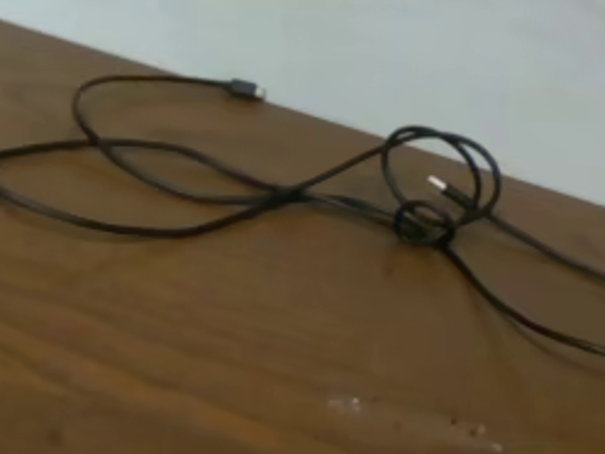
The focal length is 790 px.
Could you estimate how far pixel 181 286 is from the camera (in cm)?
40.6

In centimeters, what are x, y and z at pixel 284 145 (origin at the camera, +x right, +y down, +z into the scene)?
(-1.2, -5.9, 57.0)

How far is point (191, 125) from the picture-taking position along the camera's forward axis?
1.837ft

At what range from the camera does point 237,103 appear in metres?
0.610

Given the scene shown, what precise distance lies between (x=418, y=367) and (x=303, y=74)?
0.963 feet

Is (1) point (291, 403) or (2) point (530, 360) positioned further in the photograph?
(2) point (530, 360)

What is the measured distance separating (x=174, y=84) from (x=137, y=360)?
309 millimetres

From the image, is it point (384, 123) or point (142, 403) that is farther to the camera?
point (384, 123)

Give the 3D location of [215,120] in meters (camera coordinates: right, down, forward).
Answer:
(-0.062, -0.077, 0.578)

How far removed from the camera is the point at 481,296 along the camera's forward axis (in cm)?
46.7

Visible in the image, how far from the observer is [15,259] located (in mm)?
393

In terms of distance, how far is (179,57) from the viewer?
623 mm

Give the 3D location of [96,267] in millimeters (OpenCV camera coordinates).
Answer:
(-103, 20, 403)

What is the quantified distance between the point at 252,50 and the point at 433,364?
31.2cm

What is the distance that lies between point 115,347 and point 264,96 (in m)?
0.316

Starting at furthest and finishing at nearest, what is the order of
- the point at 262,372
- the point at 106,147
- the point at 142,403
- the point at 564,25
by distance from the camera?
1. the point at 564,25
2. the point at 106,147
3. the point at 262,372
4. the point at 142,403

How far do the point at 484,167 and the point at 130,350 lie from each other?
359 millimetres

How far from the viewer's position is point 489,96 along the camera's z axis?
1.976ft

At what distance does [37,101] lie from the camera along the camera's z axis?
1.757ft

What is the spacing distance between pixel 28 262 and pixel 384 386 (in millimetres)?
184

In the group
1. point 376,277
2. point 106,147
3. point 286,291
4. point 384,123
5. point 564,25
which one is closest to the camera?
point 286,291

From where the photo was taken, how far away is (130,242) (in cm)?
42.8

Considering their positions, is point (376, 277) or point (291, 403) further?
point (376, 277)
